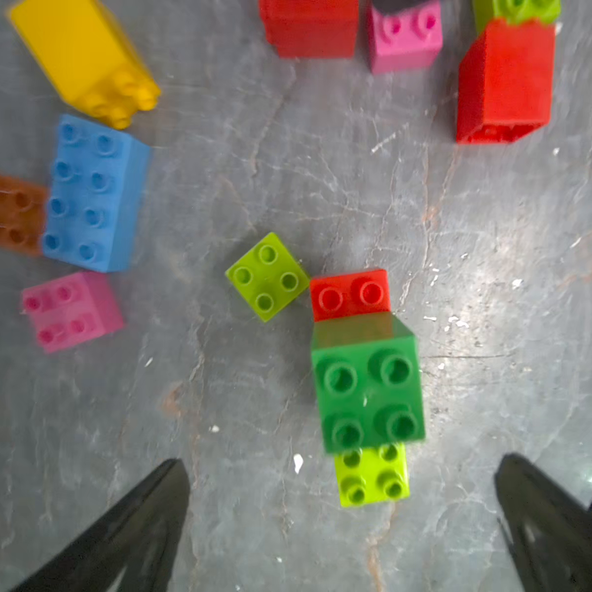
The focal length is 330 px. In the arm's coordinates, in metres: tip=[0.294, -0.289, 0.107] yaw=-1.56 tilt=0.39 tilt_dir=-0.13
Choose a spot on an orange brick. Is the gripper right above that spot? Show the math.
Orange brick: at (8, 212)
Spot straight below the gripper: (330, 372)
Gap right in the picture ≈ -0.153 m
Gap up in the picture ≈ 0.085 m
Picture right, in the arm's axes = (cos(yaw), sin(yaw)) = (cos(-1.56), sin(-1.56)) = (0.011, -1.000)
Picture up, in the arm's axes = (-sin(yaw), cos(yaw)) = (1.000, 0.011)
Move = gap right × picture right + gap up × picture up = -0.153 × (0.011, -1.000) + 0.085 × (1.000, 0.011) = (0.083, 0.154) m
New position = tip + move = (0.294, -0.289) + (0.083, 0.154) = (0.377, -0.135) m
Length of the move = √(0.083² + 0.154²) = 0.175 m
Lined up (within 0.02 m)? 0.175 ≥ 0.02, so no
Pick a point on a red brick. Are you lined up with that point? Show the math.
Red brick: at (311, 25)
Spot straight below the gripper: (330, 372)
Gap right in the picture ≈ -0.007 m
Gap up in the picture ≈ 0.158 m
Picture right, in the arm's axes = (cos(yaw), sin(yaw)) = (cos(-1.56), sin(-1.56)) = (0.011, -1.000)
Picture up, in the arm's axes = (-sin(yaw), cos(yaw)) = (1.000, 0.011)
Move = gap right × picture right + gap up × picture up = -0.007 × (0.011, -1.000) + 0.158 × (1.000, 0.011) = (0.158, 0.009) m
New position = tip + move = (0.294, -0.289) + (0.158, 0.009) = (0.452, -0.280) m
Length of the move = √(0.158² + 0.009²) = 0.158 m
Lined up (within 0.02 m)? 0.158 ≥ 0.02, so no
